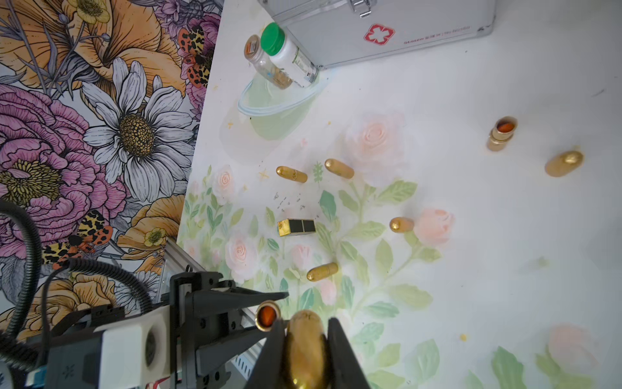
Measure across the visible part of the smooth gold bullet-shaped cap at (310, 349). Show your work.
Actual size ≈ 1.4 cm
Edges: (286, 349), (325, 349)
Size in pixels = 325 - 286 = 39 px
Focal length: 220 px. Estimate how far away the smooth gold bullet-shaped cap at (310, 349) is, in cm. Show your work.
Depth = focal length * actual size / size in pixels = 220 * 1.4 / 39 = 7.9 cm
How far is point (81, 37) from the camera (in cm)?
47.1
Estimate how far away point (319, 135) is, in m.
0.407
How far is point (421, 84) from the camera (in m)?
0.312
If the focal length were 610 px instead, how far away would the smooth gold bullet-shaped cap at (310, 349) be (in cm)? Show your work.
Depth = focal length * actual size / size in pixels = 610 * 1.4 / 39 = 21.9 cm
